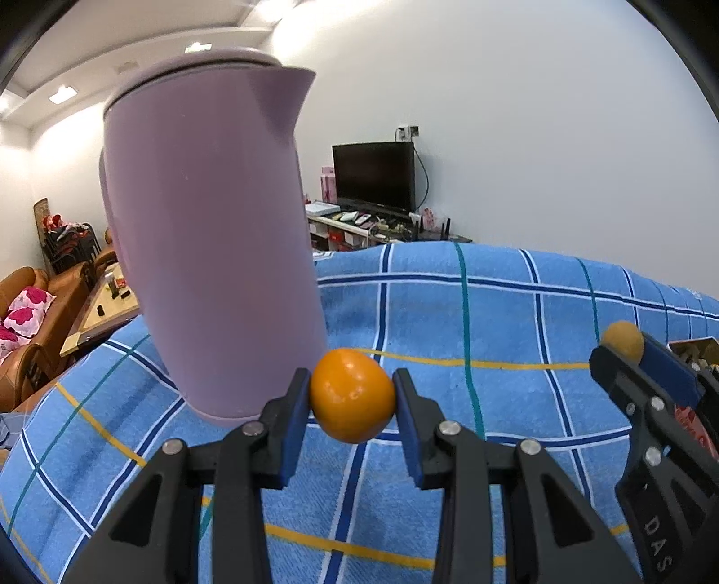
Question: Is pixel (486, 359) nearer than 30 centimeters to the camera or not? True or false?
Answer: true

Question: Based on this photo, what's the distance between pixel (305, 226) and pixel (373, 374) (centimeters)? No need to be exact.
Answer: about 11 centimeters

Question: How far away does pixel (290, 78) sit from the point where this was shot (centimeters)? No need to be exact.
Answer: about 10 centimeters

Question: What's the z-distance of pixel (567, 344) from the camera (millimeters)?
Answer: about 201 millimeters

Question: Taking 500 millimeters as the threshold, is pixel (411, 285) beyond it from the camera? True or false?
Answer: false

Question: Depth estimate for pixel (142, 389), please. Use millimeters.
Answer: about 179 millimeters

